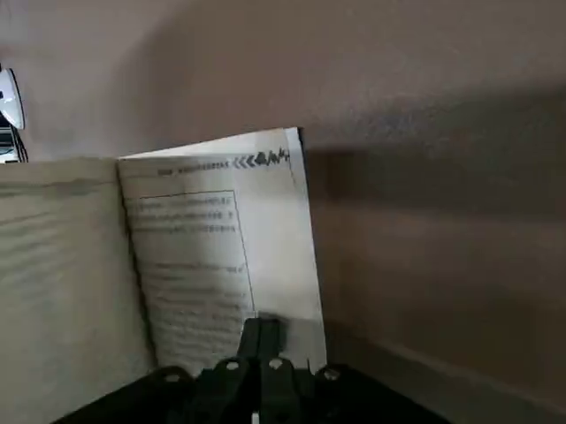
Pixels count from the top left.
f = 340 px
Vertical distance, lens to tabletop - 0.093 meters
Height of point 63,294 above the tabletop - 0.073 meters
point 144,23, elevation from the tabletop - 0.000 meters
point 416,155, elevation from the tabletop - 0.000 meters
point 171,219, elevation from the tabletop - 0.019 meters
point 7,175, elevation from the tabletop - 0.084 meters
